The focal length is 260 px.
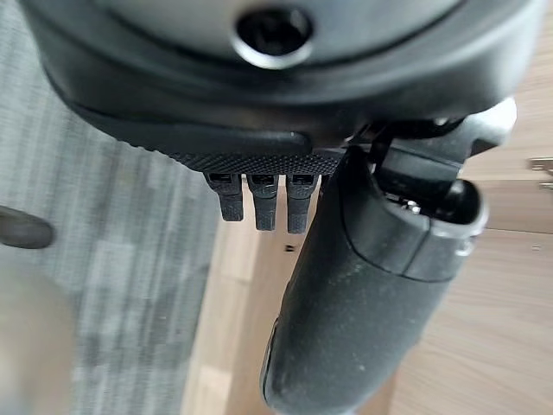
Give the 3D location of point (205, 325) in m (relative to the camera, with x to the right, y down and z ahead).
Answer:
(-0.204, 0.260, 0.637)

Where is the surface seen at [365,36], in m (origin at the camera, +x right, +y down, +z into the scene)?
(0.011, -0.027, 0.040)

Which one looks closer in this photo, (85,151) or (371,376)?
(371,376)

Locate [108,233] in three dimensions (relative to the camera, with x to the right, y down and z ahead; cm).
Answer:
(-36.5, 3.2, 53.1)

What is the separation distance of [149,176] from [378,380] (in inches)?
23.84

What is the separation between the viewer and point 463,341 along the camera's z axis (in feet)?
1.749

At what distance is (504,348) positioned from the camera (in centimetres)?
49.5

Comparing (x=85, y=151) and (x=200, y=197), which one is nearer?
(x=85, y=151)

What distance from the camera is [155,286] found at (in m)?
0.605

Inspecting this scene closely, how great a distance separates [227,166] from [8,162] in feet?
1.798

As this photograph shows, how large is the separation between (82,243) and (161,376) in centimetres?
36.9

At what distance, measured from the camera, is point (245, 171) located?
0.101 meters

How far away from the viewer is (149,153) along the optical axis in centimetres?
56.1

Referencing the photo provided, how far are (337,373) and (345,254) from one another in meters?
0.037

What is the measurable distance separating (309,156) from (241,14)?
0.163 ft

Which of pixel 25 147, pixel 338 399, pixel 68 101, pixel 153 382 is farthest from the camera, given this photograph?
pixel 153 382

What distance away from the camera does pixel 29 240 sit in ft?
1.439

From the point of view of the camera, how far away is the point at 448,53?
0.039 m

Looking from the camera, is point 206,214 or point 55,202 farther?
point 206,214

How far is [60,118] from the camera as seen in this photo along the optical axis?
45.9 cm

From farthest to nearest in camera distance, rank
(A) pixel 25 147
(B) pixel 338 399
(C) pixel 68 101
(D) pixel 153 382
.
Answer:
(D) pixel 153 382
(A) pixel 25 147
(B) pixel 338 399
(C) pixel 68 101

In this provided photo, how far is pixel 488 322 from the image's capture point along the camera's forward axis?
1.693ft

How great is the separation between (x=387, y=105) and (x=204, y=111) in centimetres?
3.4
